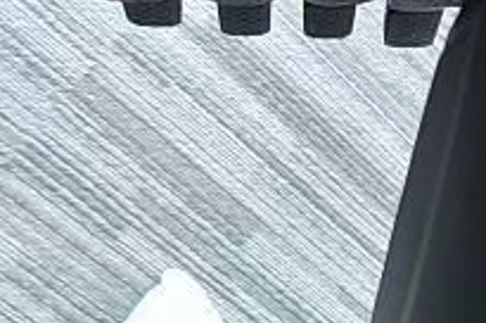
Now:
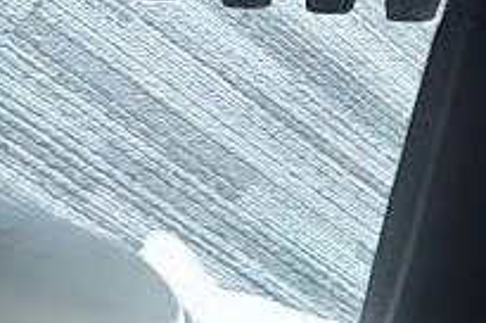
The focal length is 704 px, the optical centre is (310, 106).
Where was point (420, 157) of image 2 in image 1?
on the gripper
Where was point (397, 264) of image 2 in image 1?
on the gripper
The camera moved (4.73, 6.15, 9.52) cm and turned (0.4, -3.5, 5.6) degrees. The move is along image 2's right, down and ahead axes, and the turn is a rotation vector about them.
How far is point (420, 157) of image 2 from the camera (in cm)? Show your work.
Match in image 1: it moves with the camera, so can't triangulate
Depth ≈ 6.6 cm
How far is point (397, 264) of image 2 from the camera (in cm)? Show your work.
Match in image 1: it moves with the camera, so can't triangulate
Depth ≈ 6.7 cm
